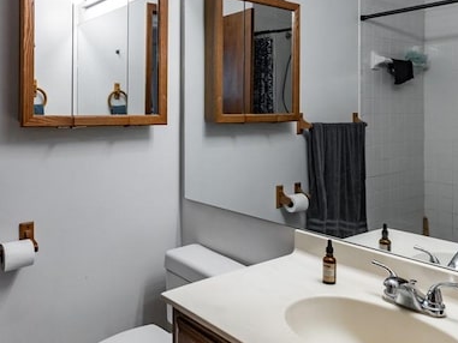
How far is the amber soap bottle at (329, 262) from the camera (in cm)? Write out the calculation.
Opposite edges: (329, 239), (329, 284)
Real size ~ 12.9 cm
Apparent size = 284 - 239 = 45 px
Focal length ~ 440 px
Distance from the camera = focal length * real size / apparent size = 440 * 12.9 / 45 = 126.1 cm
